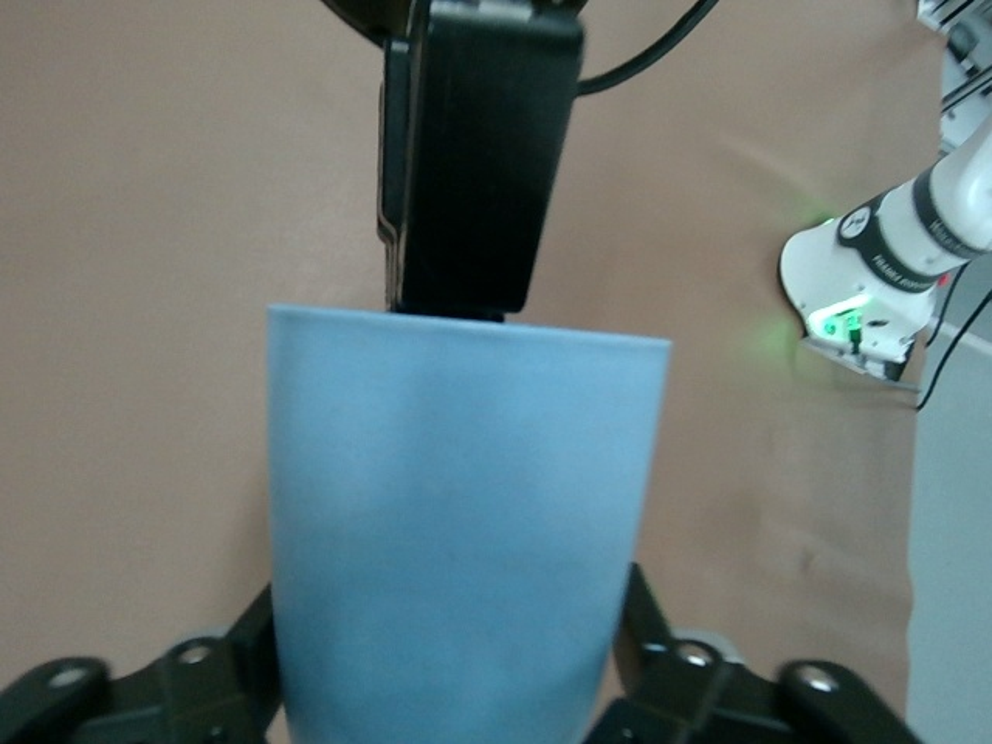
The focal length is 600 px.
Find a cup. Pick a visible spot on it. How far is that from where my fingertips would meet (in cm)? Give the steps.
Where the fingertips would meet: pixel (463, 605), depth ≈ 16.4 cm
Cup: pixel (459, 464), depth ≈ 8.8 cm
Ahead = object depth - fingertip depth = 8.8 - 16.4 = -7.6 cm
Right of the fingertips ≈ 0.4 cm
Down from the fingertips ≈ -5.0 cm
Distance = √(ahead² + right² + down²) = √((-7.6)² + 0.4² + (-5.0)²) = 9.1 cm
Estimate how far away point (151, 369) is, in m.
0.542
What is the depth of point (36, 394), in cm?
50.9
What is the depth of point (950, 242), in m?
0.622
